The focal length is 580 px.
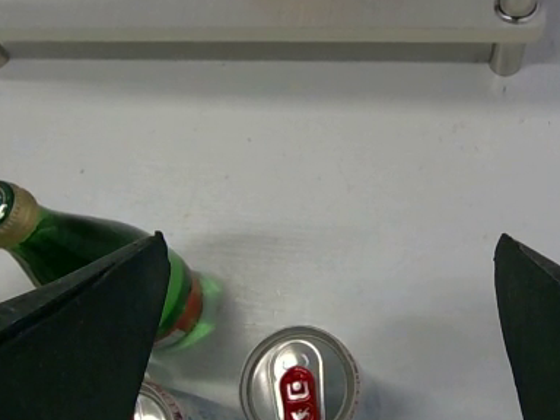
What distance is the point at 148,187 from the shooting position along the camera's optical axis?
467 millimetres

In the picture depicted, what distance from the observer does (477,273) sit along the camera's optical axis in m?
0.38

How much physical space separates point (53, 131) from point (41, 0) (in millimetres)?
108

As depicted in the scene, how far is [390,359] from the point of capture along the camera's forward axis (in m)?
0.37

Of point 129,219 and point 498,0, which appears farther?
point 129,219

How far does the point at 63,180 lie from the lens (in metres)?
0.49

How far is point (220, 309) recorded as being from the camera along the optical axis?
0.41 metres

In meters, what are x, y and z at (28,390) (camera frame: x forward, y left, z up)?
(0.095, 0.038, -0.028)

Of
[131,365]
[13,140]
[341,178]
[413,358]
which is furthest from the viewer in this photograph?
[13,140]

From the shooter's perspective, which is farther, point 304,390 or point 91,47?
point 91,47

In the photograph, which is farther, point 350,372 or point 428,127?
point 428,127

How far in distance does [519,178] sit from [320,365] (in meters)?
0.23

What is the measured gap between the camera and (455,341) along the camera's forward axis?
1.200ft

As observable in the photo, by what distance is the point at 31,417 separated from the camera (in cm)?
9.6

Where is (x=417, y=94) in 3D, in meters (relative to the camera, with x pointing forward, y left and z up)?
(0.445, -0.110, 0.092)

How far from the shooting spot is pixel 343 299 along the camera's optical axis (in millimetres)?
395

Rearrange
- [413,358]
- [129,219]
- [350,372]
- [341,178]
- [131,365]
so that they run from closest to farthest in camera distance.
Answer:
[131,365]
[350,372]
[413,358]
[341,178]
[129,219]

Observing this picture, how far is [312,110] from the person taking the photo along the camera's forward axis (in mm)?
461

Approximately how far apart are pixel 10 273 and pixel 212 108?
0.20 m

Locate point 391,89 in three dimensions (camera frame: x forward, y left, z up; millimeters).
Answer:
(451, -90, 97)

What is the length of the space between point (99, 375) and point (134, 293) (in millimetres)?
21

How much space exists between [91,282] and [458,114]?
36.9cm

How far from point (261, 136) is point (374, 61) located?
112mm
